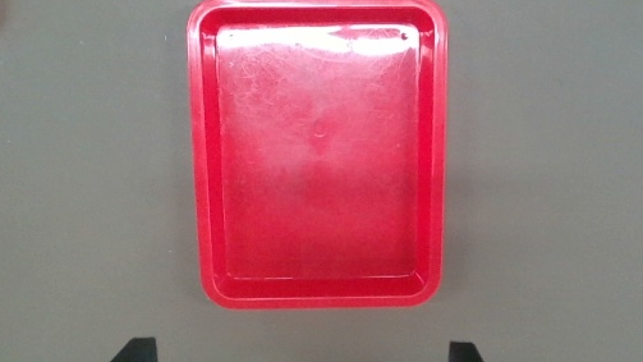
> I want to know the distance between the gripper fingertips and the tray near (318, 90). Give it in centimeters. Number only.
40.2
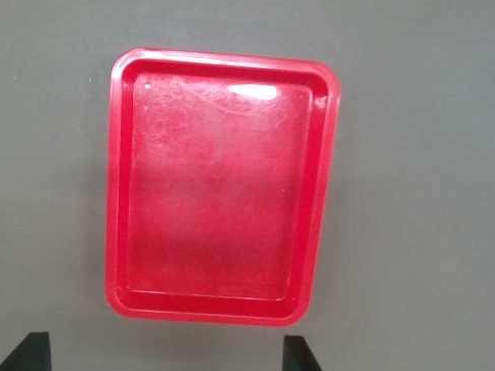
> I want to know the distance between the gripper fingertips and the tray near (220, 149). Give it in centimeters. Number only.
35.6
